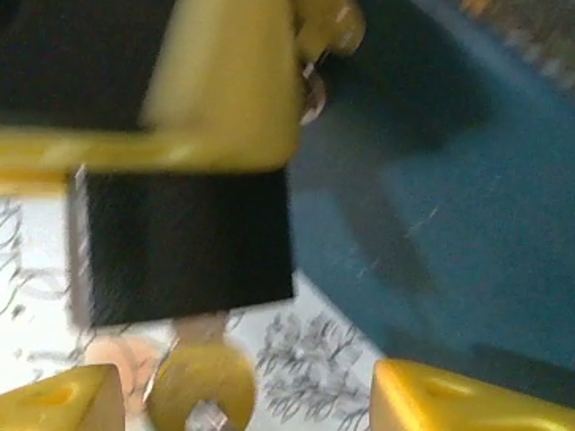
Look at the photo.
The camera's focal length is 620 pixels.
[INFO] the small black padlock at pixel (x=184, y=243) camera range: 6.6 centimetres
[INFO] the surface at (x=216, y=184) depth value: 6.9 centimetres
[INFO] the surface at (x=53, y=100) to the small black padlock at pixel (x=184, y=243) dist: 2.3 centimetres
